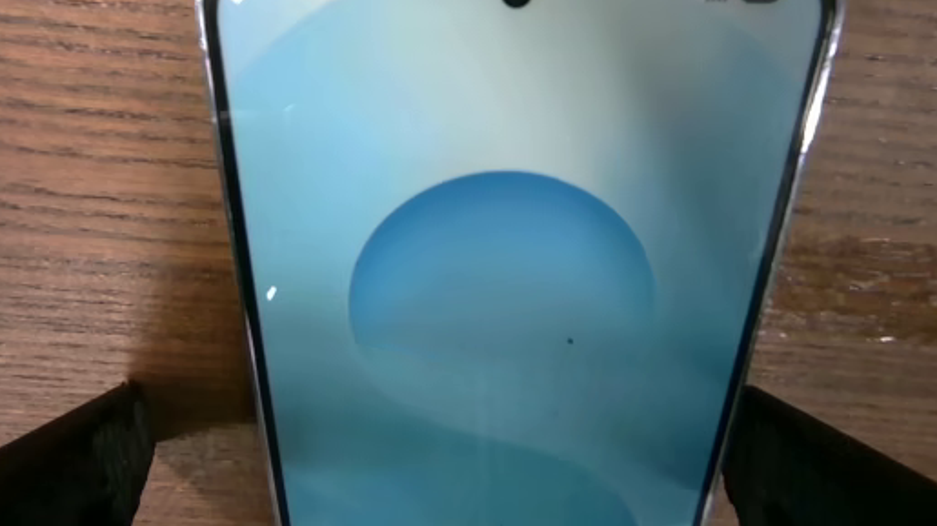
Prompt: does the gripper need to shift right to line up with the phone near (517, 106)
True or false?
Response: True

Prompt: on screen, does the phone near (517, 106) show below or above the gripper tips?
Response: Above

